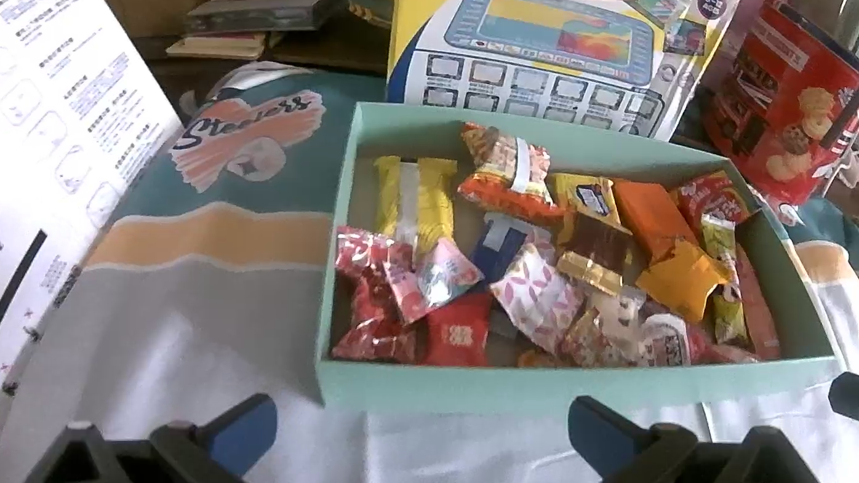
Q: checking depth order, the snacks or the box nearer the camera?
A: The box.
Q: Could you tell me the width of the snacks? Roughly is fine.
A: 57 millimeters.
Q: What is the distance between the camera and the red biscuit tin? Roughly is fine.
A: 352 millimeters.
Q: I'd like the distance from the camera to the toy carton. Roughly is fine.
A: 357 millimeters.
